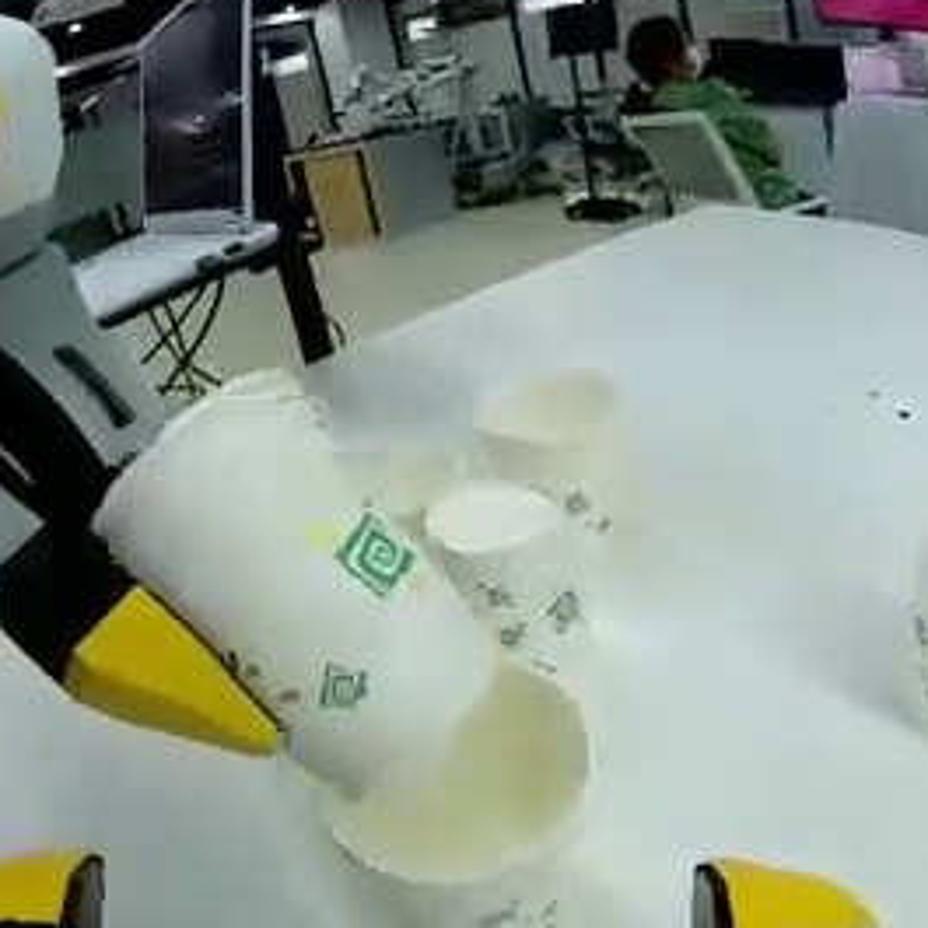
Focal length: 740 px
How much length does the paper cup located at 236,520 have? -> roughly 3.6 inches
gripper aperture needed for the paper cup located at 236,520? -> roughly 1.6 inches
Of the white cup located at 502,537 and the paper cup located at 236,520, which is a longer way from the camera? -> the white cup
